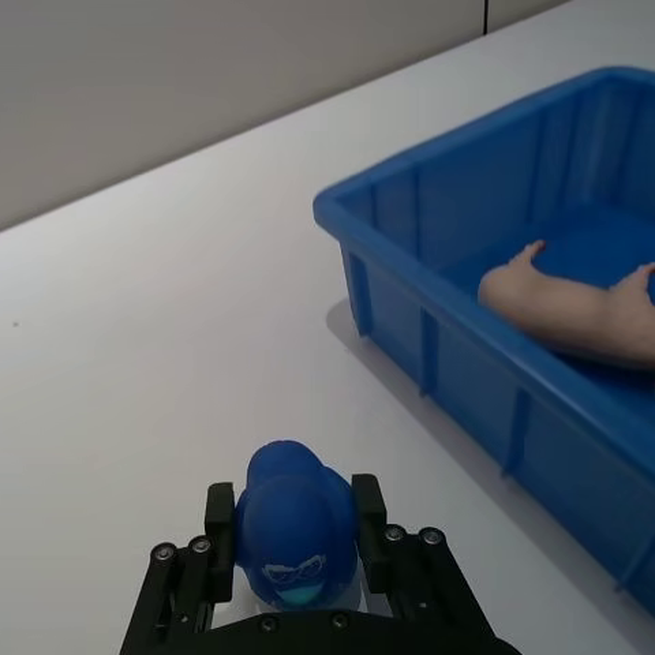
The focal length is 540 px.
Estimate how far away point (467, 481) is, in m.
0.194
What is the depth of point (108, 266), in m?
0.348
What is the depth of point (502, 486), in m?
0.189
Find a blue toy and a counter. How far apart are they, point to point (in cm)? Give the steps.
Blue toy: at (295, 531), depth ≈ 14.6 cm
Counter: at (71, 382), depth ≈ 27.4 cm
Offset in the image plane ≈ 11.0 cm
Depth offset = 27.4 − 14.6 = 12.8 cm
Straight-line distance = √(offset in the image plane² + depth offset²) = √(11.0² + 12.8²) = 16.9 cm
